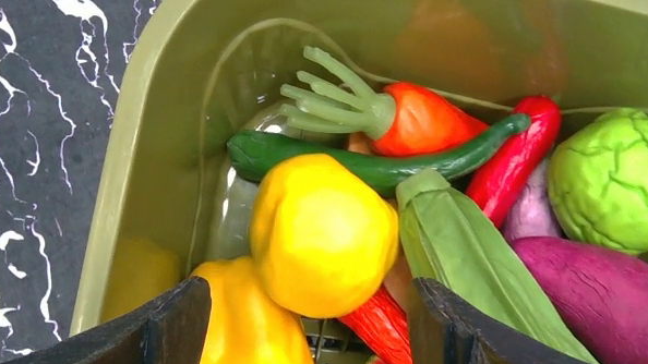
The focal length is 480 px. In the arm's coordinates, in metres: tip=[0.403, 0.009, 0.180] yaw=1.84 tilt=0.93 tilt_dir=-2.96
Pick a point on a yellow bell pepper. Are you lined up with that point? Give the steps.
Yellow bell pepper: at (324, 221)
Going straight down, the gripper lands at: (297, 278)
Error right in the image ≈ 0.010 m
Error up in the image ≈ 0.022 m
Image right, in the arm's axes = (cos(yaw), sin(yaw)) = (cos(1.84), sin(1.84)) = (-0.266, 0.964)
Image up, in the arm's axes = (-sin(yaw), cos(yaw)) = (-0.964, -0.266)
Move = error right × image right + error up × image up = 0.010 × (-0.266, 0.964) + 0.022 × (-0.964, -0.266) = (-0.024, 0.004) m
Target = tip + move = (0.403, 0.009) + (-0.024, 0.004) = (0.379, 0.013) m
Length of the move = √((-0.024)² + 0.004²) = 0.024 m
Lined up (within 0.02 m)? 0.024 ≥ 0.02, so no
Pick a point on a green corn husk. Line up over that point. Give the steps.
Green corn husk: at (459, 253)
Going straight down, the gripper lands at: (297, 278)
Error right in the image ≈ 0.065 m
Error up in the image ≈ 0.010 m
Image right, in the arm's axes = (cos(yaw), sin(yaw)) = (cos(1.84), sin(1.84)) = (-0.266, 0.964)
Image up, in the arm's axes = (-sin(yaw), cos(yaw)) = (-0.964, -0.266)
Move = error right × image right + error up × image up = 0.065 × (-0.266, 0.964) + 0.010 × (-0.964, -0.266) = (-0.027, 0.060) m
Target = tip + move = (0.403, 0.009) + (-0.027, 0.060) = (0.376, 0.069) m
Length of the move = √((-0.027)² + 0.060²) = 0.066 m
Lined up before moving (within 0.02 m)? 0.066 ≥ 0.02, so no
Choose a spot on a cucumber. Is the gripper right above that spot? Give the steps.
Cucumber: at (256, 149)
Going straight down, the gripper lands at: (297, 278)
Error right in the image ≈ -0.018 m
Error up in the image ≈ 0.066 m
Image right, in the arm's axes = (cos(yaw), sin(yaw)) = (cos(1.84), sin(1.84)) = (-0.266, 0.964)
Image up, in the arm's axes = (-sin(yaw), cos(yaw)) = (-0.964, -0.266)
Move = error right × image right + error up × image up = -0.018 × (-0.266, 0.964) + 0.066 × (-0.964, -0.266) = (-0.059, -0.035) m
Target = tip + move = (0.403, 0.009) + (-0.059, -0.035) = (0.344, -0.026) m
Length of the move = √((-0.059)² + (-0.035)²) = 0.069 m
Lined up (within 0.02 m)? 0.069 ≥ 0.02, so no
